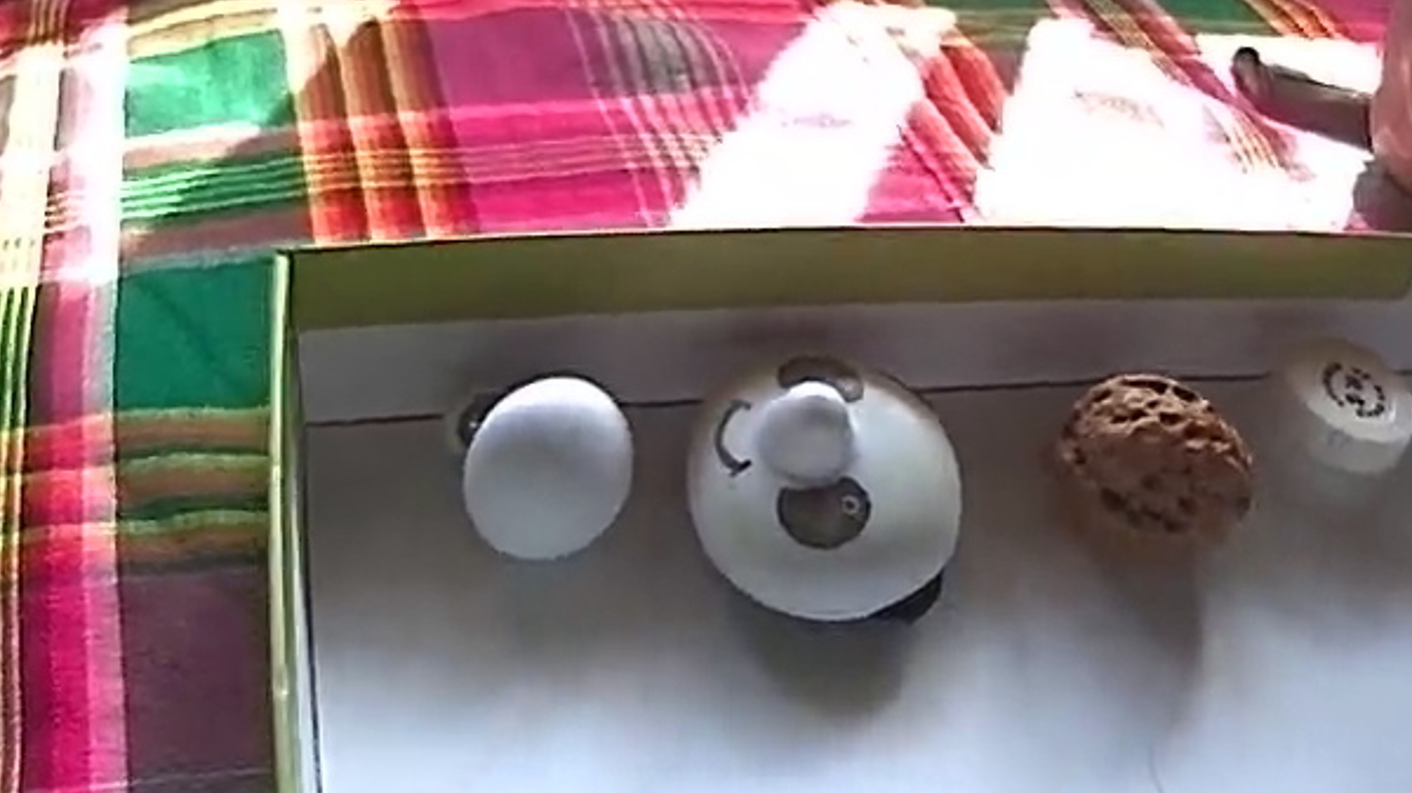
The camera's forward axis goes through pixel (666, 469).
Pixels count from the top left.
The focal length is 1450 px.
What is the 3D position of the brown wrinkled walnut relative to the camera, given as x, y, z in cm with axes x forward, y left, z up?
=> (20.6, -7.0, 0.5)
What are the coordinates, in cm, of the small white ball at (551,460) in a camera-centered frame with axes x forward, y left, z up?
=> (19.6, 1.6, 0.4)
